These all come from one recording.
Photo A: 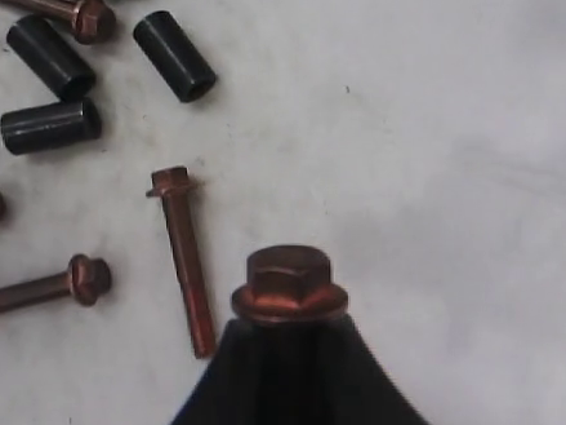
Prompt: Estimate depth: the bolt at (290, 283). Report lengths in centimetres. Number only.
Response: 10

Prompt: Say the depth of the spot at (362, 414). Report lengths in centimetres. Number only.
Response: 8

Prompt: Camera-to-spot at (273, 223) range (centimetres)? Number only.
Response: 24

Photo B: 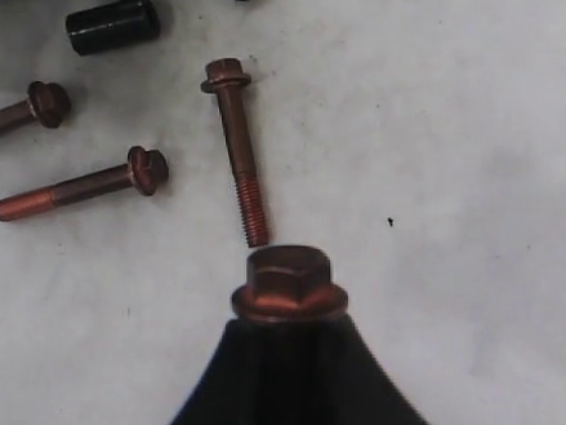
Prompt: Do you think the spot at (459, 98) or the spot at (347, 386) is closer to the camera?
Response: spot at (347, 386)

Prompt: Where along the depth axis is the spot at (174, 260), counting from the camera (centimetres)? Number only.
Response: 25

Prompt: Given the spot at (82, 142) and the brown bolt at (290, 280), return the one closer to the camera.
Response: brown bolt at (290, 280)

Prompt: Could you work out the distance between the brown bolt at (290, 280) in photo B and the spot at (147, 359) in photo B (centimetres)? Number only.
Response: 17

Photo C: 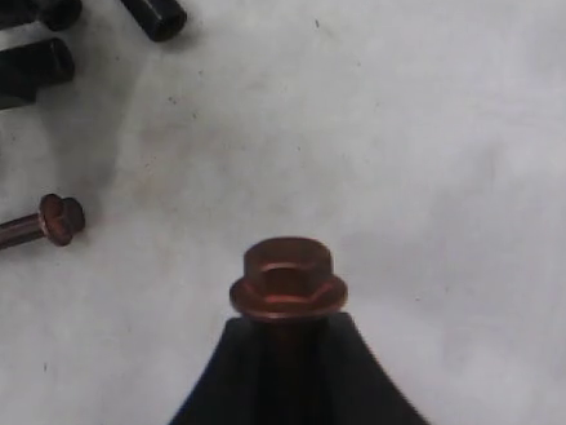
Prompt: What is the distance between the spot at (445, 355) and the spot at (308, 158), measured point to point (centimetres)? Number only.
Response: 9

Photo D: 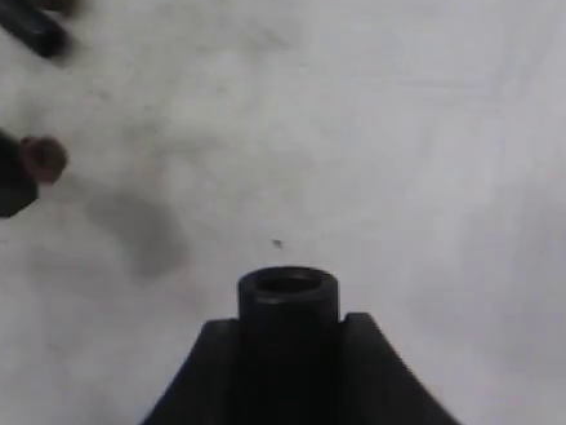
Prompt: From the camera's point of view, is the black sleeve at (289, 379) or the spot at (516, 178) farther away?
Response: spot at (516, 178)

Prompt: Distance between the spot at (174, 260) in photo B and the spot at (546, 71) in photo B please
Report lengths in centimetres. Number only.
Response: 16

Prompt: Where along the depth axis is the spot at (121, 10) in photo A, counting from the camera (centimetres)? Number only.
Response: 25

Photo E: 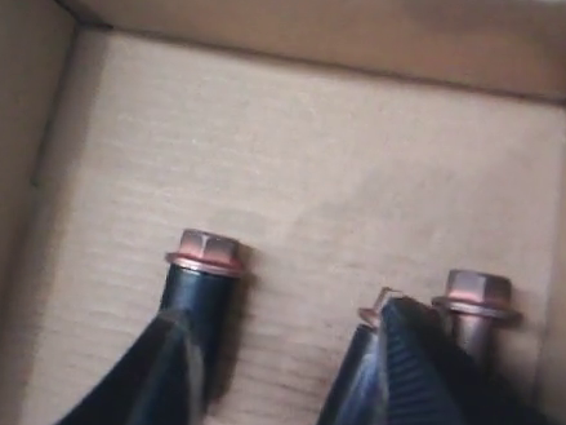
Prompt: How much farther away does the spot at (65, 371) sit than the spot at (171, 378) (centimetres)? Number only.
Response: 7

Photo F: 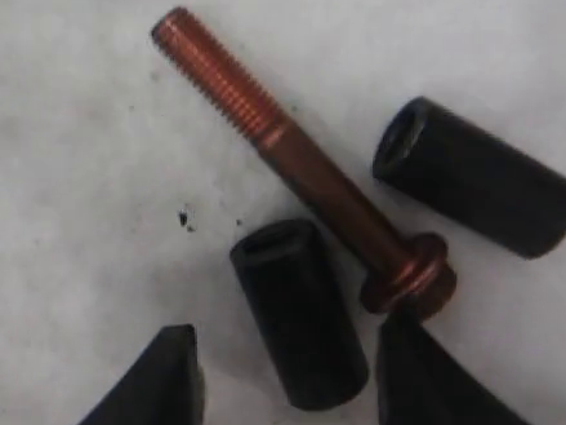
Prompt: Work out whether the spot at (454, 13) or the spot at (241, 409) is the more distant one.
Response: spot at (241, 409)

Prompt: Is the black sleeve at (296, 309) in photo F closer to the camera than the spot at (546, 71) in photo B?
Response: yes

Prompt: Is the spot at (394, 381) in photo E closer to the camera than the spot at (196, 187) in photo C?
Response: yes

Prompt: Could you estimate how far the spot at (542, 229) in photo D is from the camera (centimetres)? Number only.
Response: 24

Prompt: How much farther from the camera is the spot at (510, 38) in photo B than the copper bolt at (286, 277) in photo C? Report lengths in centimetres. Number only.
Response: 14

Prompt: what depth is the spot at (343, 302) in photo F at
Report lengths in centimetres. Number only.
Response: 12

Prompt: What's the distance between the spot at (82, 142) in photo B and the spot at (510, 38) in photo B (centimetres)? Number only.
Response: 17

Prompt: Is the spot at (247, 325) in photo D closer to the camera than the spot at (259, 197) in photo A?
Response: yes

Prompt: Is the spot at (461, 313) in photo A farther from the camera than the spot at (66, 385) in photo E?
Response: yes

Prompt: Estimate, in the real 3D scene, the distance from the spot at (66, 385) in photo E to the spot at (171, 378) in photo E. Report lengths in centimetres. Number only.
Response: 8

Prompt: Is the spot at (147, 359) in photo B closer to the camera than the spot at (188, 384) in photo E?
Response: no

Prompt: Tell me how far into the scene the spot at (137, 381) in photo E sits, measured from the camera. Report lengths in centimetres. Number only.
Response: 9

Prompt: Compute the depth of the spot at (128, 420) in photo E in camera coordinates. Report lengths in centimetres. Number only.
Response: 8

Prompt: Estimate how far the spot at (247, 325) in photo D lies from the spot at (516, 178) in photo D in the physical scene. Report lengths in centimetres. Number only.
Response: 17

